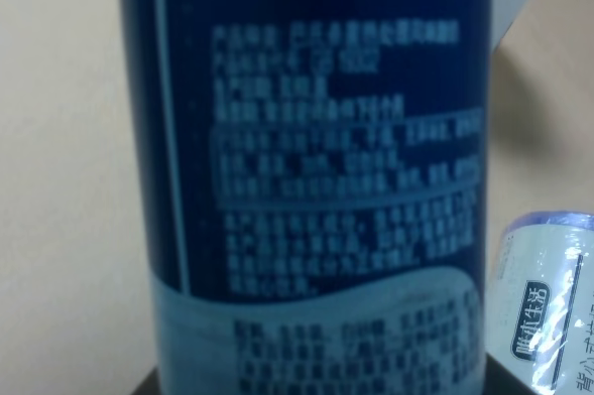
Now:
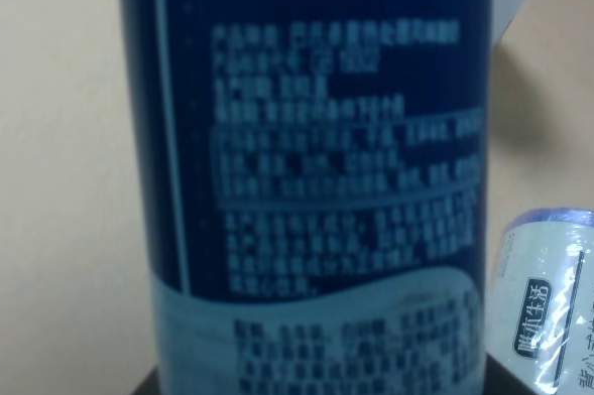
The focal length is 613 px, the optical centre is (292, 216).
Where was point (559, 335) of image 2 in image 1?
[557, 337]
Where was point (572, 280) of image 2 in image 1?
[570, 283]
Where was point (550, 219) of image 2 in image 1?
[549, 222]
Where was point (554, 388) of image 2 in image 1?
[551, 391]
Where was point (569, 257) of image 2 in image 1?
[567, 260]
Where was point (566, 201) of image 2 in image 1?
[566, 204]
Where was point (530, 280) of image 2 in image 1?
[529, 283]
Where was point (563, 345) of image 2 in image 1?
[561, 347]
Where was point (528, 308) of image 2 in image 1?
[527, 311]
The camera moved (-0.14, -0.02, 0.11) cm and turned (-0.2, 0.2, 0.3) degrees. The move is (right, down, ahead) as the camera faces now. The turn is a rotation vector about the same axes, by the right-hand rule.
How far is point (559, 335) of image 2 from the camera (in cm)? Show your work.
Same point in image 1: (557, 337)
Lens distortion: small
With the camera's turn undone = (557, 337) rotated by (0.2, -0.2, -0.3) degrees = (555, 333)
Disparity in x = 555 - 559 = -4 px, too small to triangulate
Depth by eye ≈ 25.1 cm
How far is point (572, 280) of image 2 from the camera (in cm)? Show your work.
Same point in image 1: (570, 283)
Lens distortion: small
With the camera's turn undone = (570, 283) rotated by (0.2, -0.2, -0.3) degrees = (568, 279)
Disparity in x = 568 - 572 = -4 px, too small to triangulate
Depth by eye ≈ 26.0 cm
